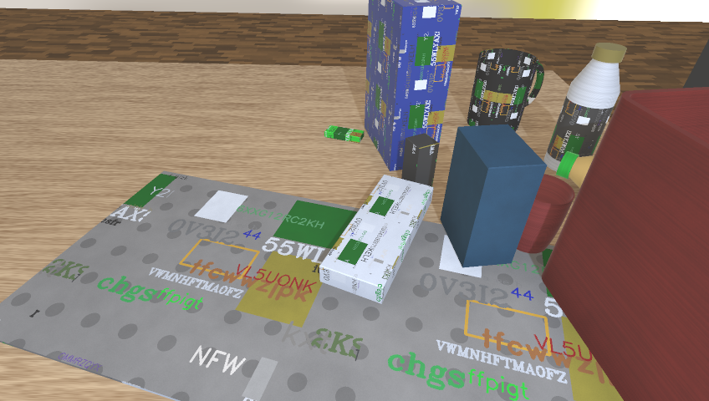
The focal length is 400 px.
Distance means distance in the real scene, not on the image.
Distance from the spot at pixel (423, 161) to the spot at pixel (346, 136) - 0.154 metres
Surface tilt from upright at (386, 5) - 0 deg
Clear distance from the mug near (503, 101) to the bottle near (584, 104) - 0.066 metres
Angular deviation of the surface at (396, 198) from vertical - 90 deg
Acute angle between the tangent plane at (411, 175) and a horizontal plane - 89 deg
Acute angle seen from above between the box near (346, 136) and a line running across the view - 18 deg
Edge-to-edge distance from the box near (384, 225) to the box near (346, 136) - 0.115 metres
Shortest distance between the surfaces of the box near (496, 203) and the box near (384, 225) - 0.017 metres
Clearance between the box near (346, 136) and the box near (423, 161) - 0.109 metres
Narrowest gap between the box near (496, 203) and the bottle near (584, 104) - 0.151 metres
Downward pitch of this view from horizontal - 37 deg
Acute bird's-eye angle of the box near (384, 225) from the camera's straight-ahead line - 24 deg
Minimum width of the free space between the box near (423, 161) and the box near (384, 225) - 0.006 metres
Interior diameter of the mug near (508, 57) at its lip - 0.073 metres
